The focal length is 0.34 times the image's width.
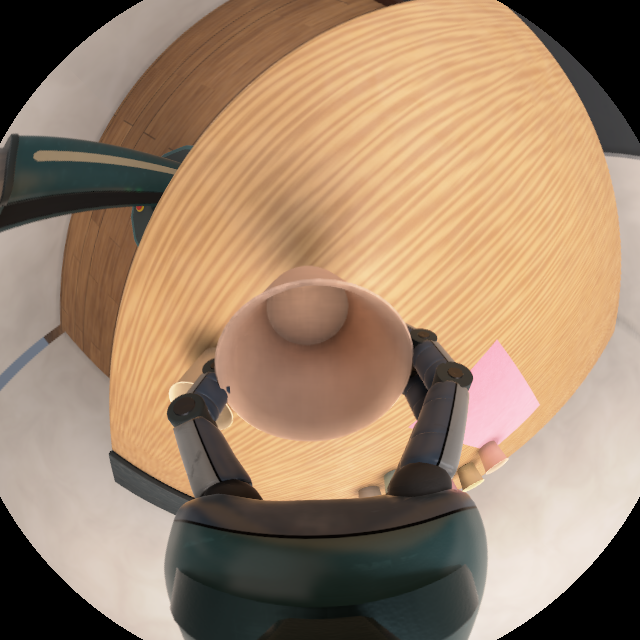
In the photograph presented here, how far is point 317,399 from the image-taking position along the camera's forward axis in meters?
0.128

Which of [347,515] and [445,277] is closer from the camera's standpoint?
[347,515]

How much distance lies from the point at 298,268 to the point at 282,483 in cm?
60.8

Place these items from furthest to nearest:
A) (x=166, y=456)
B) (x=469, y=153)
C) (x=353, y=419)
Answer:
(x=166, y=456)
(x=469, y=153)
(x=353, y=419)

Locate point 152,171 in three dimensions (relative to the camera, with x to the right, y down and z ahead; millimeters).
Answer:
(-408, -362, 338)

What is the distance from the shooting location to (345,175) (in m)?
0.198

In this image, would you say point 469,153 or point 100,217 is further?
point 100,217

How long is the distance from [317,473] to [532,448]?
1.692 metres

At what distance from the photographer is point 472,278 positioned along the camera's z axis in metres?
0.250

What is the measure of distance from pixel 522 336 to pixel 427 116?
407 mm

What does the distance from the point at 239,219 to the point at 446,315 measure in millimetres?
292

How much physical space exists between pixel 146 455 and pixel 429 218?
946mm

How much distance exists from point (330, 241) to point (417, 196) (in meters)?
0.116

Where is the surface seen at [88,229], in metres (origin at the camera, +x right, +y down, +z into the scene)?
(-1.509, -0.590, 0.769)

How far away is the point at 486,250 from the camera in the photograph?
0.232 meters

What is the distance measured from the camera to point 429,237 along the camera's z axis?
0.747ft

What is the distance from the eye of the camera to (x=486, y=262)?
0.786ft

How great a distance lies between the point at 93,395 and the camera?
1.073 meters

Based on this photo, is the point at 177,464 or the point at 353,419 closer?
the point at 353,419

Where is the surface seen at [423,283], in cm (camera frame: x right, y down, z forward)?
(13.0, -4.6, 25.3)

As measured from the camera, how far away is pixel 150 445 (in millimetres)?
434

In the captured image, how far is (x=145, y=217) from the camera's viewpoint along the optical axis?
24.17 inches

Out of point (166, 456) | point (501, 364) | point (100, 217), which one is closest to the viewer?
point (501, 364)
